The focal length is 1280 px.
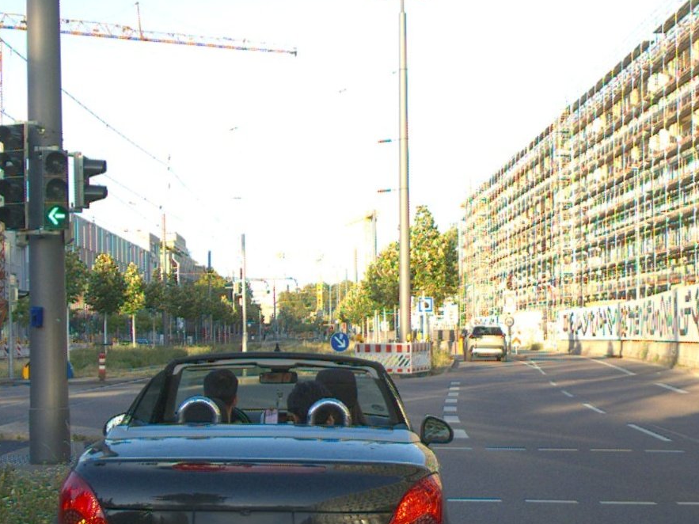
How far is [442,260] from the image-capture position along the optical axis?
46751mm

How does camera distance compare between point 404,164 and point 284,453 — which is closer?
point 284,453

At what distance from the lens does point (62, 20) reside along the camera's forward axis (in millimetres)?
14212

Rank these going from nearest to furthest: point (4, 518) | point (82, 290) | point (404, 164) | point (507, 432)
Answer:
point (4, 518), point (507, 432), point (404, 164), point (82, 290)

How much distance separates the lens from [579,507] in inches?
434

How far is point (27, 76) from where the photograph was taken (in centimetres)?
1397

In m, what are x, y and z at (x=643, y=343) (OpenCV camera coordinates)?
(14.22, 3.76, 61.53)

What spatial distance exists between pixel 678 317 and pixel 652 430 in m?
32.0

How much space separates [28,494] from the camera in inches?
371

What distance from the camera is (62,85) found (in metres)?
14.2

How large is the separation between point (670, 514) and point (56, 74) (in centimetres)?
788

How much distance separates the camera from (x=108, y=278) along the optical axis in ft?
221

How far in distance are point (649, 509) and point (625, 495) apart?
862 mm

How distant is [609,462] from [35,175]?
285 inches

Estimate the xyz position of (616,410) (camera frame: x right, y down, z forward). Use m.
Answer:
(5.19, 2.75, 24.67)

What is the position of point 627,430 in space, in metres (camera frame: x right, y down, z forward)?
(4.34, 2.51, 19.80)

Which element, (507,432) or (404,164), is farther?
(404,164)

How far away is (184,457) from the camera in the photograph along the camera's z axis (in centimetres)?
481

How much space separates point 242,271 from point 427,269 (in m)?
7.31

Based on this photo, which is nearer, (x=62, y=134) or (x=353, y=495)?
(x=353, y=495)

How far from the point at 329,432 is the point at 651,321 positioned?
5516 centimetres

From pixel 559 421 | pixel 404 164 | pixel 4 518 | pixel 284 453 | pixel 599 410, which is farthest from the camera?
pixel 404 164

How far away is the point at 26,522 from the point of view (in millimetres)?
7723
